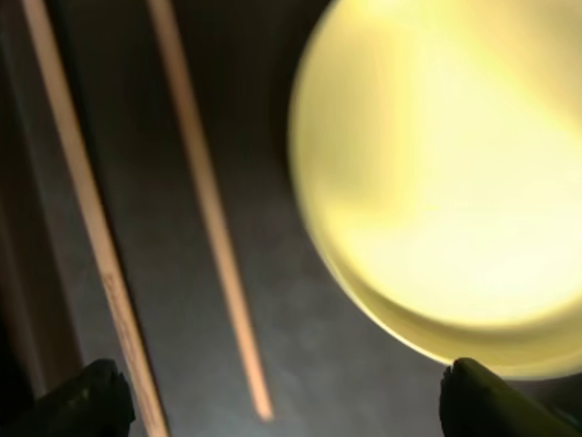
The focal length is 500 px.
Input: What's the distance from my viewpoint to the spot at pixel 434,95?
[A] 36 cm
[B] 22 cm
[C] 102 cm
[D] 61 cm
Output: B
Input: Is distance camera to the spot at pixel 507,135 smaller than 40 cm?
[A] No
[B] Yes
Output: B
Input: Let me know the depth of the spot at pixel 320,315.
[A] 41 cm
[B] 10 cm
[C] 21 cm
[D] 83 cm
Output: C
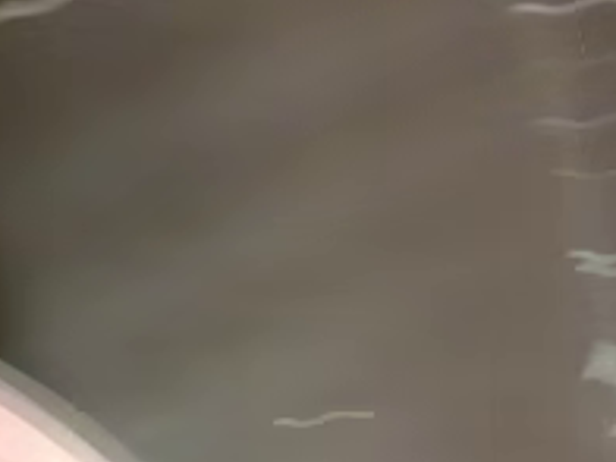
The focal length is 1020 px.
Input: What's the distance from my viewpoint to the spot at pixel 579,174?
[A] 25 cm
[B] 38 cm
[C] 17 cm
[D] 57 cm
Output: C
Input: Is distance camera to the spot at pixel 287,224 smaller than 6 cm?
[A] No
[B] Yes
Output: A
Input: Let me know the depth of the spot at pixel 579,105.
[A] 38 cm
[B] 25 cm
[C] 17 cm
Output: C
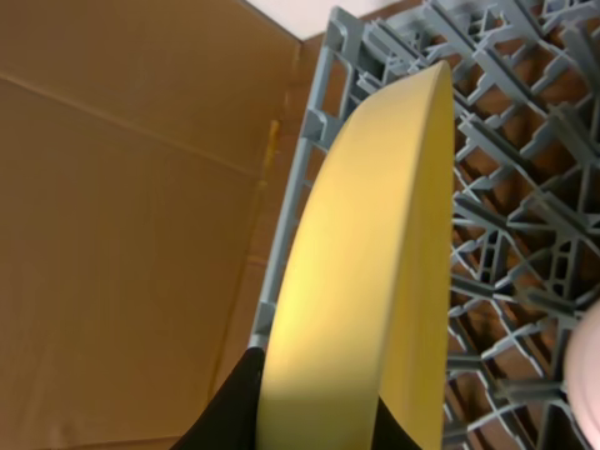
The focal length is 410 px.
Input: What's the distance from my viewpoint to the spot at pixel 315,361?
[A] 14 cm
[B] 3 cm
[C] 7 cm
Output: C
Input: Is distance camera to the spot at pixel 71,284 smaller than 91 cm?
[A] Yes
[B] No
Output: A
Input: Let me know the depth of the spot at pixel 250,278.
[A] 15 cm
[B] 29 cm
[C] 7 cm
[D] 58 cm
Output: D
